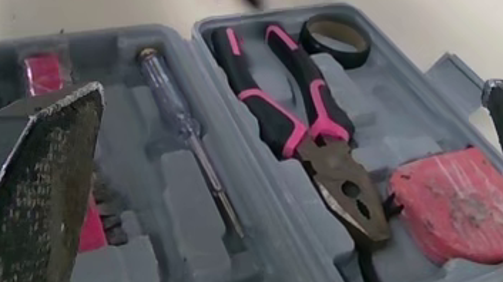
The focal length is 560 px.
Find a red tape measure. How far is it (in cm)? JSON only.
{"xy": [456, 204], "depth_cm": 24.8}
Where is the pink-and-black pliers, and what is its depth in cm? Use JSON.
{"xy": [307, 138], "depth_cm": 27.2}
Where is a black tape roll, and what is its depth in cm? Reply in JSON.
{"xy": [336, 40], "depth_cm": 34.0}
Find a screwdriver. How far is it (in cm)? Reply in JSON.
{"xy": [193, 138], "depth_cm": 26.6}
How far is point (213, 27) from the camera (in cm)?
33.1
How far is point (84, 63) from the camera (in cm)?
30.7
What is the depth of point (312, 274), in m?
0.217
